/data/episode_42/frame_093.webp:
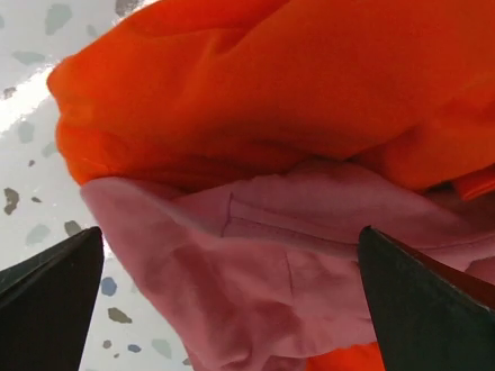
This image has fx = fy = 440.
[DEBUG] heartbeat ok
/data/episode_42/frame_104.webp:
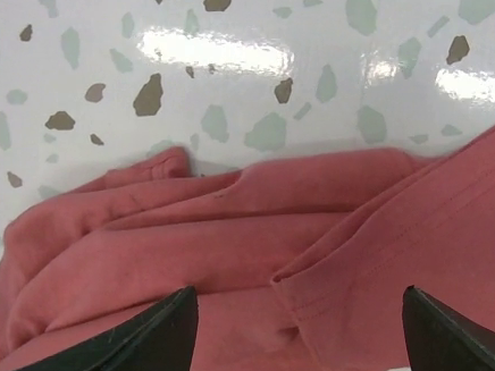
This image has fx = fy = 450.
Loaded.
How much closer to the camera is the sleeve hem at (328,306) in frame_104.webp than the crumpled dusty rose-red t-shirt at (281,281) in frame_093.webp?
3.1 cm
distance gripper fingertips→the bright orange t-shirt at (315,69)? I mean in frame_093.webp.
6.2 cm
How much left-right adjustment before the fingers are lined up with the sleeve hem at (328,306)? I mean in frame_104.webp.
right by 1.2 cm
